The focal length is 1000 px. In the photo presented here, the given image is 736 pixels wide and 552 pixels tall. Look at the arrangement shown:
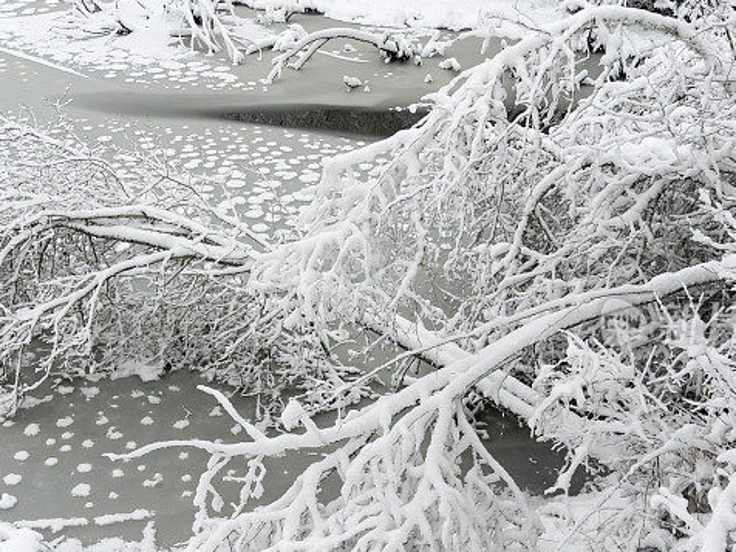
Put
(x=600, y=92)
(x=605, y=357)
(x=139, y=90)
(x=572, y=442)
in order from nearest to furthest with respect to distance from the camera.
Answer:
(x=605, y=357) < (x=572, y=442) < (x=600, y=92) < (x=139, y=90)

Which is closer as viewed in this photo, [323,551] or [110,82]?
[323,551]

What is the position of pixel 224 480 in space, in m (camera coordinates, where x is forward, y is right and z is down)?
(5.41, -0.78, 1.12)

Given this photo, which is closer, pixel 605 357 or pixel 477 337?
pixel 605 357

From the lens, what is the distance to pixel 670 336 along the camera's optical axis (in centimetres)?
505

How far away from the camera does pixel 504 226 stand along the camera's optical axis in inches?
216

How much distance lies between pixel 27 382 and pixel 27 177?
1421 millimetres

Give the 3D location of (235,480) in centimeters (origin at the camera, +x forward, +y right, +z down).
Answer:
(545, -73, 112)

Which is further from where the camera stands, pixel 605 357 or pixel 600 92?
pixel 600 92

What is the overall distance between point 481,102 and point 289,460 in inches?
88.5

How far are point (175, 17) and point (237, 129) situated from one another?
4.97 metres

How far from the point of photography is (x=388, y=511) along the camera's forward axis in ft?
13.9

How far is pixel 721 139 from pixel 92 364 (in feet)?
12.8

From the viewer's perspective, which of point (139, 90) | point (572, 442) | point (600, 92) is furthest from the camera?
point (139, 90)

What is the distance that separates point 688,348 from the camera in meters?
3.19

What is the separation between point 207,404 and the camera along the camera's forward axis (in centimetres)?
607

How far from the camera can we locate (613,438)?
4515 mm

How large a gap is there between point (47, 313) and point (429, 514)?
316cm

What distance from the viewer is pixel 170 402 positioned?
606 cm

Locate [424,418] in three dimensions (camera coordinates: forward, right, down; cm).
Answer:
(445, 25, 63)

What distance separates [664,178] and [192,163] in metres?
5.60

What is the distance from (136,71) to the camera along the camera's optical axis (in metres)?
12.8

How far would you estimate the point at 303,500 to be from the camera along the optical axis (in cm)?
434
